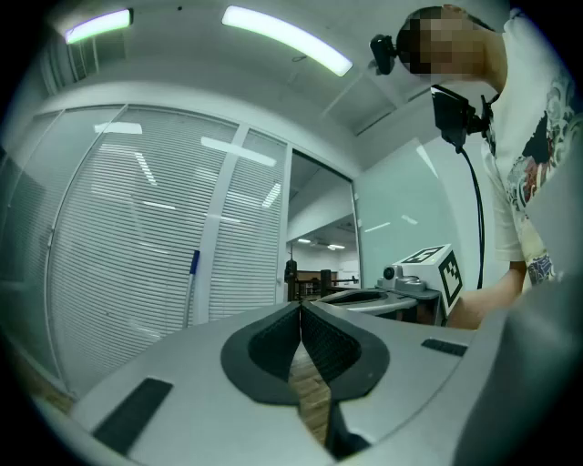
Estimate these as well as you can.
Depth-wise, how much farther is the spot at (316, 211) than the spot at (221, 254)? Roughly 250.4 cm
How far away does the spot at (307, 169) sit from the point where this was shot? Roughly 346.1 cm
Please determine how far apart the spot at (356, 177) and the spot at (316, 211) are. Roughly 157.1 cm
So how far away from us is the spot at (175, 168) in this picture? Roughly 73.7 cm
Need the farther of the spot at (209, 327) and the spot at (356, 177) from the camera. The spot at (356, 177)
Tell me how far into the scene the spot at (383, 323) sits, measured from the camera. Roughly 6.3 cm
